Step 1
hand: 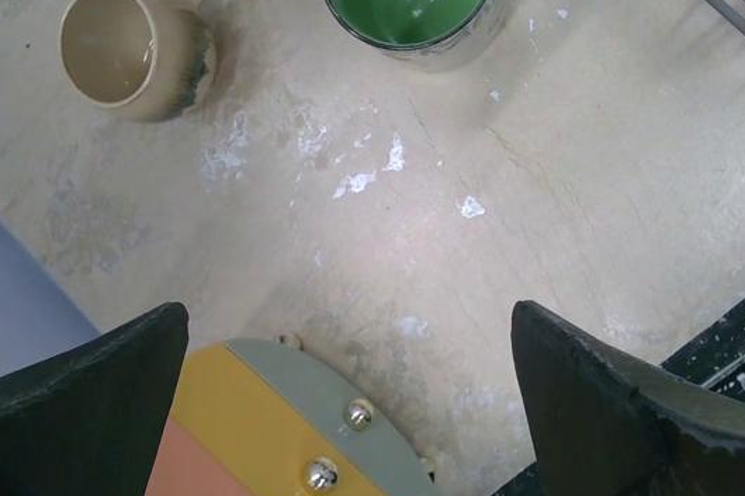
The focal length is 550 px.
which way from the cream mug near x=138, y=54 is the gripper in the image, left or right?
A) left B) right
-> B
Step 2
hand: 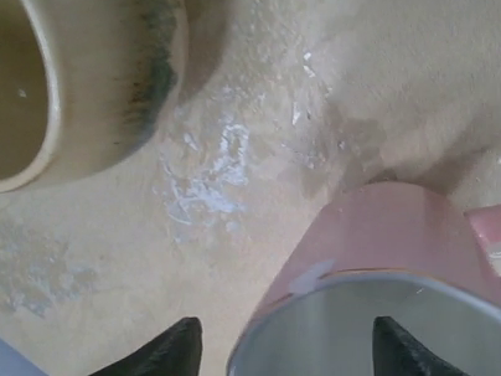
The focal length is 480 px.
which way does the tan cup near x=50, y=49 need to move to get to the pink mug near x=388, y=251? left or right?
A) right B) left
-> A
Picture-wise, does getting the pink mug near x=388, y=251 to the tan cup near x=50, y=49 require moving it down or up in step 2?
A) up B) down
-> A
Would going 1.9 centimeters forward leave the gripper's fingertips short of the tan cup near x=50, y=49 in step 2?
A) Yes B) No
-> A
